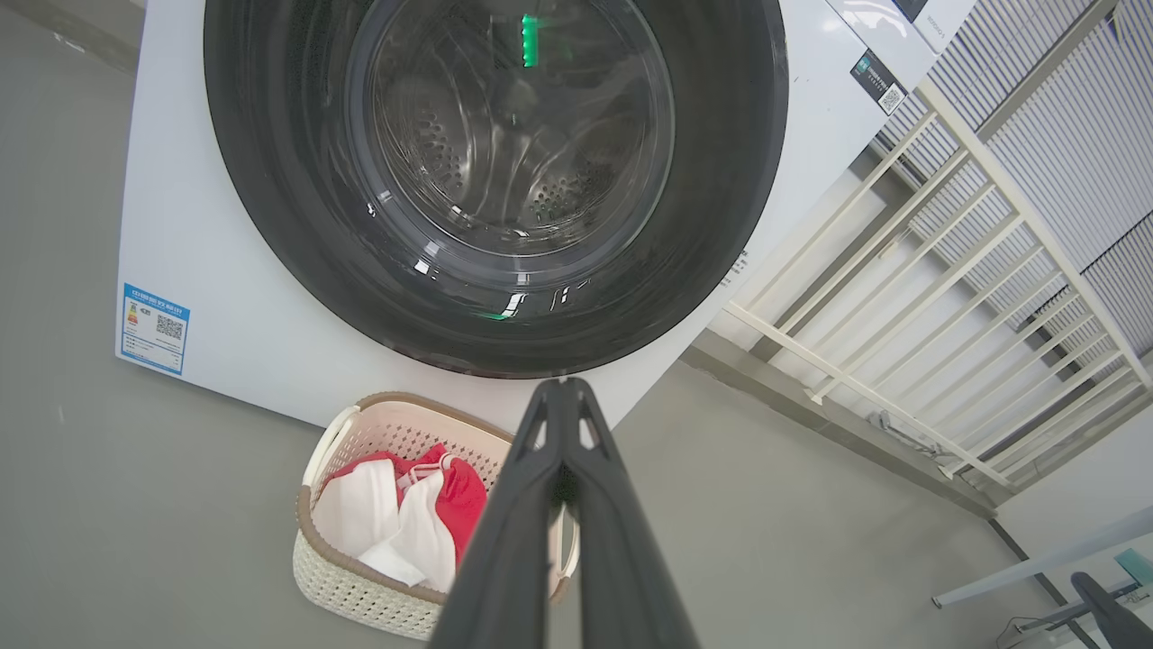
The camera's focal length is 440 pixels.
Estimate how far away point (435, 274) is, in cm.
47.0
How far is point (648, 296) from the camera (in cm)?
47.0
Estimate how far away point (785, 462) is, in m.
1.428
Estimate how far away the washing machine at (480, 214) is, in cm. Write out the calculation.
Physical size ≈ 69.0 cm
Opposite edges: (122, 214), (803, 214)
Size in the image = 803 - 122 = 681 px
Distance = focal length × physical size / size in the image = 440 × 69.0 / 681 = 44.6 cm
